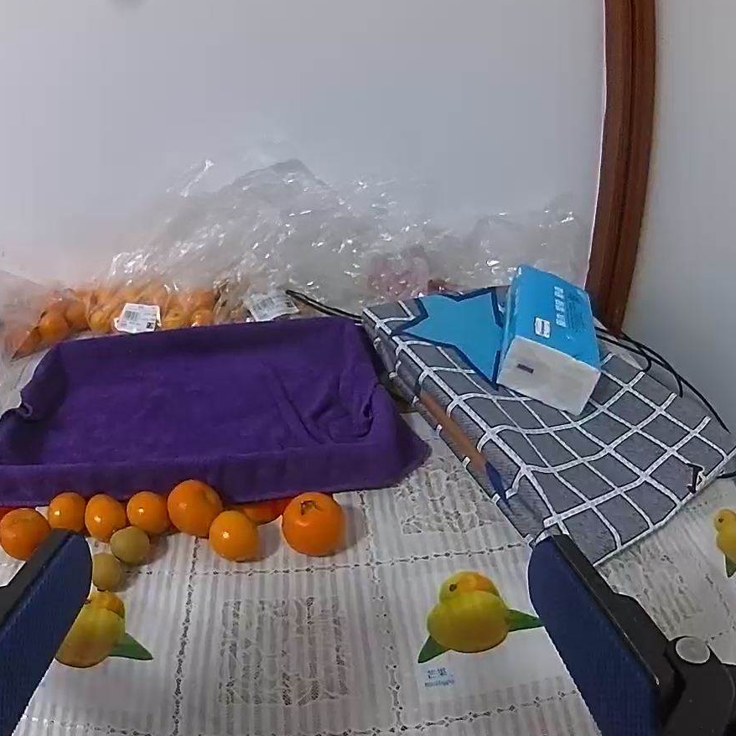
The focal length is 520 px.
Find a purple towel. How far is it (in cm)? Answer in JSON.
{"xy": [279, 409], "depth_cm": 45.9}
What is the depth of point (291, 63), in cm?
53.5
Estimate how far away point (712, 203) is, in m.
0.449
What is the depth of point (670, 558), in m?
0.297
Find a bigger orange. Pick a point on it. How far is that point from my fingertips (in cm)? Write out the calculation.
Where the fingertips would meet: at (314, 530), depth ≈ 12.9 cm
Bigger orange: at (195, 504), depth ≈ 34.1 cm
Forward = object depth - fingertip depth = 34.1 - 12.9 = 21.2 cm
Right of the fingertips ≈ -7.9 cm
Down from the fingertips ≈ 4.3 cm
Total distance = √(forward² + right² + down²) = √(21.2² + (-7.9)² + 4.3²) = 23.0 cm
